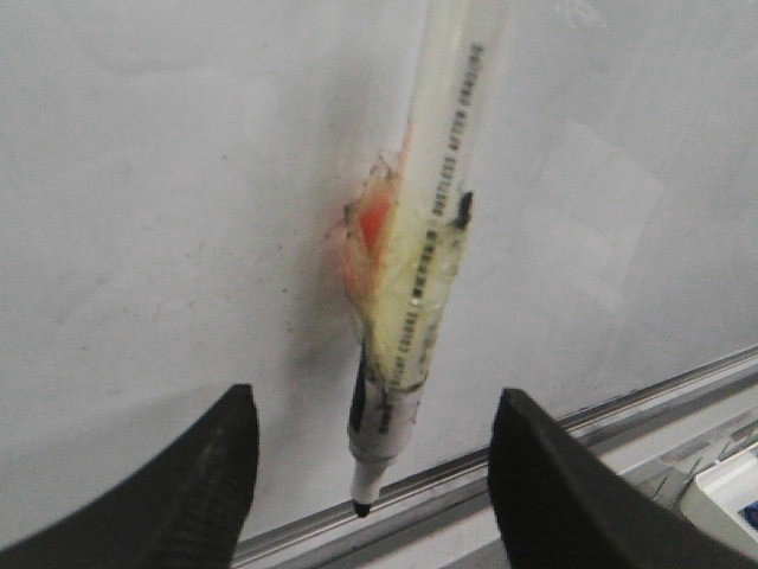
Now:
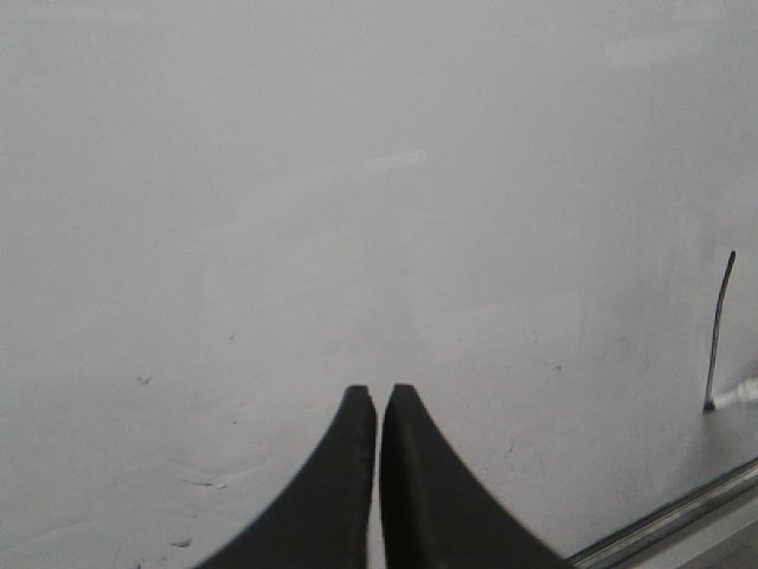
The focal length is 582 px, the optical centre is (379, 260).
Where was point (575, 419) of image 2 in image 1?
[488, 207]
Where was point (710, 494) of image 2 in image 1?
[601, 420]
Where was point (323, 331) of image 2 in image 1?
out of view
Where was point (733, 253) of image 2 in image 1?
out of view
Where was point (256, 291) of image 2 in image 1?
out of view
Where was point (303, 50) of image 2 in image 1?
out of view
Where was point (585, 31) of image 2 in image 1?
out of view
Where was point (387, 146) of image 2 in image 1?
out of view
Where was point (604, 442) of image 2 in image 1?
[514, 279]
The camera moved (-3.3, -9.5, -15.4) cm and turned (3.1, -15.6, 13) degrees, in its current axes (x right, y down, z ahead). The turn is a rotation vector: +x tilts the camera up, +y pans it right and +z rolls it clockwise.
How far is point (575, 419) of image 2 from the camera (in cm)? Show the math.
In image 1: (488, 207)
Lens distortion: small
Corrected for the turn = (488, 207) rotated by (-3.1, 15.6, -13) degrees = (650, 191)
Shift in y = 191 - 419 = -228 px
Pixels from centre = 191 - 260 = -69 px
Depth = (focal length * move down - pixels from centre * move ahead) / shift = (582 * (-9.5) - (-69) * (-15.4)) / (-228) = (-5529 - 1062.6) / (-228) = -6591.6 / (-228) = 28.9 cm
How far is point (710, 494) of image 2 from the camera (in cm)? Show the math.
In image 1: (601, 420)
Lens distortion: small
Corrected for the turn = (601, 420) rotated by (-3.1, 15.6, -13) degrees = (857, 400)
Shift in x = 857 - 710 = 147 px
Pixels from centre = 857 - 379 = 478 px
Depth = (focal length * move right - pixels from centre * move ahead) / shift = (582 * (-3.3) - 478 * (-15.4)) / 147 = (-1920.6 - (-7361.2)) / 147 = 5440.6 / 147 = 37.0 cm
